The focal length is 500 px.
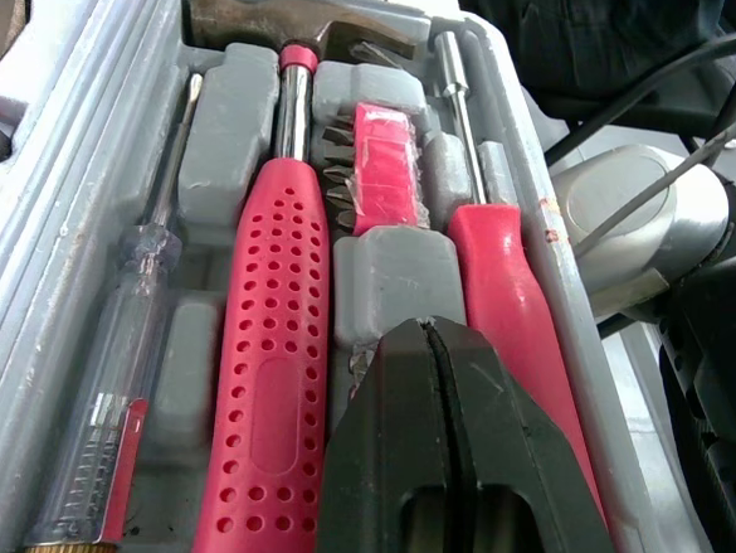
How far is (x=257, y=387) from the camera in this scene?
0.091 metres

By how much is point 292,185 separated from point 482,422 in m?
0.076

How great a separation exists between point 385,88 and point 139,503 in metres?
0.123

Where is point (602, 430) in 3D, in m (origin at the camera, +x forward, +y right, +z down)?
(0.094, 0.046, 0.030)

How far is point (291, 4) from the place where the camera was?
0.531 feet

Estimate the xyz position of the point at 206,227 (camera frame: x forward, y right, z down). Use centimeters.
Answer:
(11.7, -3.7, -1.1)

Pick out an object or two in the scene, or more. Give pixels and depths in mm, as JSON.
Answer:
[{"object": "hammer", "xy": [269, 398], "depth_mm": 90}]

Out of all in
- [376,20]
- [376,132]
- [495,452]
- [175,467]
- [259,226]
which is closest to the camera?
[495,452]

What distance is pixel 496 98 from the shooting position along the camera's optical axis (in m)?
0.161

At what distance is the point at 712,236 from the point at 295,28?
0.670 ft

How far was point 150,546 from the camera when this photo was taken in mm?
79

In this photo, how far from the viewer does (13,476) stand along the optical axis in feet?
0.248

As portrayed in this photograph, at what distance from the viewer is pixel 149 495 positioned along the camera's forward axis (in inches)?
3.34

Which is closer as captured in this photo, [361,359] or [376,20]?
[361,359]

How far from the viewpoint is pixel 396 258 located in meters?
0.114

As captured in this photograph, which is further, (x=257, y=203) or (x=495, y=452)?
(x=257, y=203)

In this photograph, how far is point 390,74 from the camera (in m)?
0.153

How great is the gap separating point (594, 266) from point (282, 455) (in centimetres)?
20.3
